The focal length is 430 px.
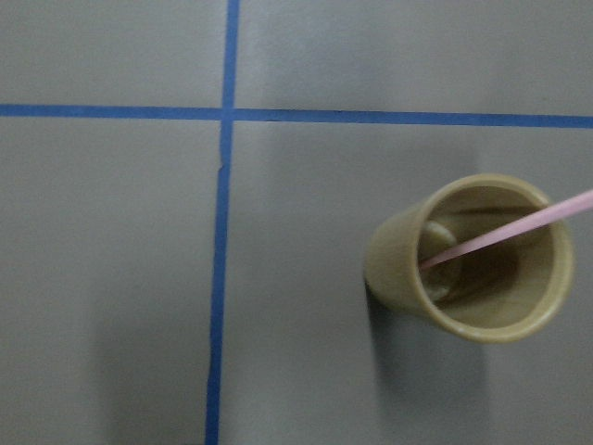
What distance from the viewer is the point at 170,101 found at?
13.65 inches

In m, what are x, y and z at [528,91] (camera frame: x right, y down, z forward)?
(0.191, -0.107, 0.354)

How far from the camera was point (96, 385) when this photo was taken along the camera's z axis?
320 millimetres

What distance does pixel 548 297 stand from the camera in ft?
0.721

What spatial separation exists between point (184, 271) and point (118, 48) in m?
0.191

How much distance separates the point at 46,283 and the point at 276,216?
0.601 feet

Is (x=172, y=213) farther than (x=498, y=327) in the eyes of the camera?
Yes

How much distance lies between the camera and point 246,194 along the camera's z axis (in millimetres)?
339

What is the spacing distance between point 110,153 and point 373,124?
212 millimetres

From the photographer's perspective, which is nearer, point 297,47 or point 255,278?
point 255,278

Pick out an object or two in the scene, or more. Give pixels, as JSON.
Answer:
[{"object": "tan cup", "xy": [473, 259]}]

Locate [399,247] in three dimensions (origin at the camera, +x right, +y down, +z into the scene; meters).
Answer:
(0.053, 0.013, 0.223)

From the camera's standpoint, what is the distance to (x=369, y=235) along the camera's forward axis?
33.7cm

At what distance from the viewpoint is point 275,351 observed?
1.069 feet

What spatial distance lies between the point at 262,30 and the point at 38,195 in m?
0.223

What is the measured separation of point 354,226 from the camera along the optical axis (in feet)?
1.108

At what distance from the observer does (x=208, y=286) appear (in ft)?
1.084
